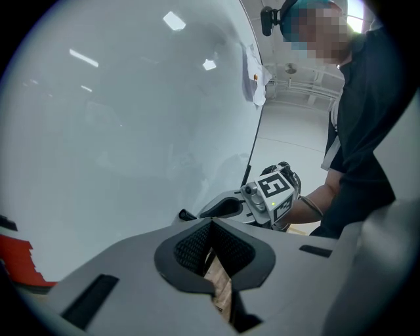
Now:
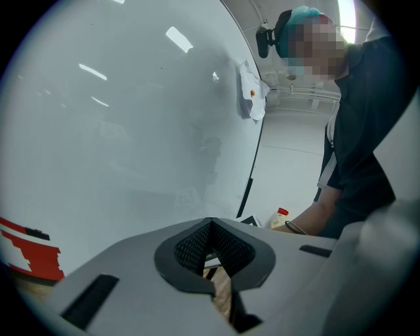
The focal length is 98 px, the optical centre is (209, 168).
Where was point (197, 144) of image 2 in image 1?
[203, 114]
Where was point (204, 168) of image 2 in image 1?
[208, 143]
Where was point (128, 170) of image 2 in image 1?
[124, 129]
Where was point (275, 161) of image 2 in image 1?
[270, 153]
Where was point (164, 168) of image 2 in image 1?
[166, 134]
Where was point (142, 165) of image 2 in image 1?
[141, 124]
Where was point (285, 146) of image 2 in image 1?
[281, 138]
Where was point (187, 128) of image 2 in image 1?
[193, 94]
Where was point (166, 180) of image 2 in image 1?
[167, 149]
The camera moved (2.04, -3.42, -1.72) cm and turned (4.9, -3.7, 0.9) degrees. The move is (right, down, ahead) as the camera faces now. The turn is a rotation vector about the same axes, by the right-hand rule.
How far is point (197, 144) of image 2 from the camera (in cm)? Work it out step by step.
In image 1: (203, 114)
Lens distortion: too large to triangulate
Depth ≈ 18.6 cm
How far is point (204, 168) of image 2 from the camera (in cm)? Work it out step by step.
In image 1: (208, 143)
Lens distortion: small
Corrected for the turn = (208, 143) rotated by (-4.9, 3.7, -0.9) degrees = (214, 152)
Parallax in y = 152 − 168 = -16 px
Pixels from centre = 152 − 168 = -16 px
Depth = (focal length × move down − pixels from centre × move ahead) ÷ parallax = (98 × (-3.42) − (-16) × (-1.72)) ÷ (-16) = (-335.16 − 27.52) ÷ (-16) = -362.68 ÷ (-16) = 22.7 cm
